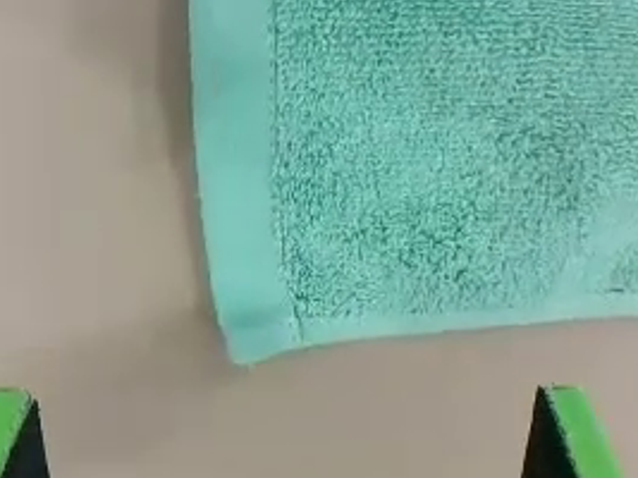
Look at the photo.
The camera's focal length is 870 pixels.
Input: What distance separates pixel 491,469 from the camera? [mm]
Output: That's 230 mm.
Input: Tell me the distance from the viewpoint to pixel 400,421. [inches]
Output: Its depth is about 8.7 in.
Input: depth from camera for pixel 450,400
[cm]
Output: Around 21.9 cm.
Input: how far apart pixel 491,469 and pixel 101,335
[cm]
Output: Roughly 11.1 cm.
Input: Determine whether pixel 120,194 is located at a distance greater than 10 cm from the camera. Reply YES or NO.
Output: YES.
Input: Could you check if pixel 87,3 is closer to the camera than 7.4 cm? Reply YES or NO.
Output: NO.
